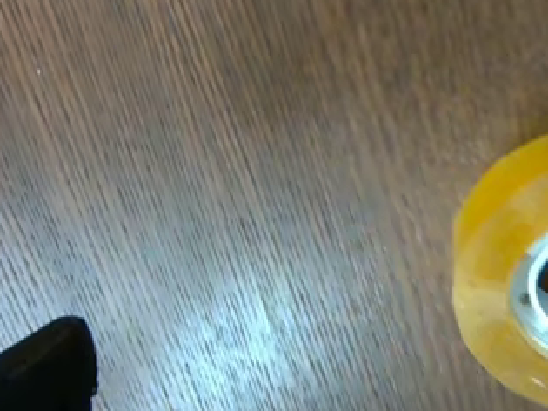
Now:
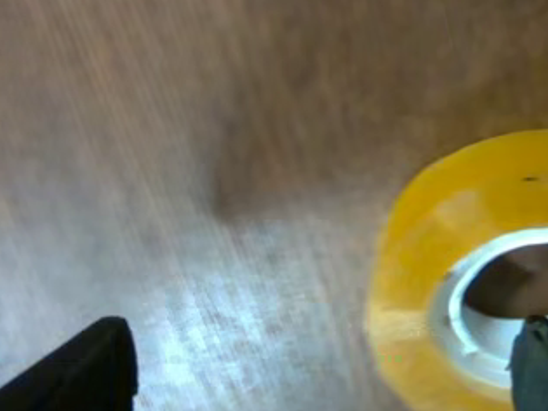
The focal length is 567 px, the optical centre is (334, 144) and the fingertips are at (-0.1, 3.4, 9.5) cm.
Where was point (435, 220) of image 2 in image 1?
[512, 206]
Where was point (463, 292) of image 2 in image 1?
[539, 272]
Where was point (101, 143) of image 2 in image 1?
[206, 138]
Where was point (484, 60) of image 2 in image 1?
out of view
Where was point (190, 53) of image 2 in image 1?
[293, 56]
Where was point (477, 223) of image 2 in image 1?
out of view
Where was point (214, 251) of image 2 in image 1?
[308, 238]
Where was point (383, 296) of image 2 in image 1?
[470, 276]
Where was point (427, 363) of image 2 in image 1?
[506, 336]
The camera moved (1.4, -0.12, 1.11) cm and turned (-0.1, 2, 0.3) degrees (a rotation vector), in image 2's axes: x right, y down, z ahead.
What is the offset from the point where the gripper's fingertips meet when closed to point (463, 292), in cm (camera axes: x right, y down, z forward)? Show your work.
Same point in image 1: (539, 272)
Lens distortion: small
Without the rotation = (539, 272) rotated by (0.1, -2, -0.3) degrees = (517, 268)
Disparity in x = 517 - 463 = 54 px
Pixels from centre = 517 - 334 = 183 px
Depth = (focal length * move right - pixels from centre * move ahead) / disparity = (567 * 1.4 - 183 * 1.11) / 54 = (793.8 - 203.13) / 54 = 590.67 / 54 = 10.9 cm
Right of the camera = (x - centre x) * depth / focal length = (463 - 334) * 10.9 / 567 = 2.5 cm
Down from the camera = (y - centre y) * depth / focal length = (292 - 144) * 10.9 / 567 = 2.8 cm
From the fingertips = (right, down, depth) - fingertips = (2.5, 2.8, 10.9) - (-0.1, 3.4, 9.5) = (2.6, -0.6, 1.4) cm
Between the fingers? maybe
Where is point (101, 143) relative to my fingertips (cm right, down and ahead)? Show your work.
Same point in image 1: (206, 138)
Lens distortion: small
Without the rotation = (206, 138) rotated by (0.1, -2, -0.3) degrees = (185, 138)
Disparity in x = 185 - 101 = 84 px
Pixels from centre = 185 - 334 = -149 px
Depth = (focal length * move right - pixels from centre * move ahead) / disparity = (567 * 1.4 - (-149) * 1.11) / 84 = (793.8 - (-165.39)) / 84 = 959.19 / 84 = 11.4 cm
Right of the camera = (x - centre x) * depth / focal length = (101 - 334) * 11.4 / 567 = -4.7 cm
Down from the camera = (y - centre y) * depth / focal length = (143 - 144) * 11.4 / 567 = 0.0 cm
From the fingertips = (right, down, depth) - fingertips = (-4.7, 0.0, 11.4) - (-0.1, 3.4, 9.5) = (-4.6, -3.4, 1.9) cm
Between the fingers? no
